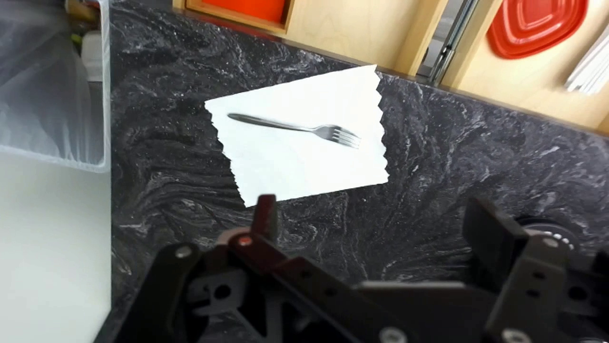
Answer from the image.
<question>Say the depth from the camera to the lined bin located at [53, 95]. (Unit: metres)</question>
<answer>~0.788 m</answer>
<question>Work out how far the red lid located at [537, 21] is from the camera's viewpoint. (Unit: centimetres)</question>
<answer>~58.9 cm</answer>
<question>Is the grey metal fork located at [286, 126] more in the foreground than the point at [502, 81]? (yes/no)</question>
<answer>yes</answer>
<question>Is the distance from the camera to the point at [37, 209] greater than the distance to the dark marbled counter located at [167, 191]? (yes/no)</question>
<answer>yes</answer>
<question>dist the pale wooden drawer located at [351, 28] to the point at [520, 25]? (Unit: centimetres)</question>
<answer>~28.5 cm</answer>
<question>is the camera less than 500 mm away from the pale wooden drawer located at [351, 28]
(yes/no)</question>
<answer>no</answer>
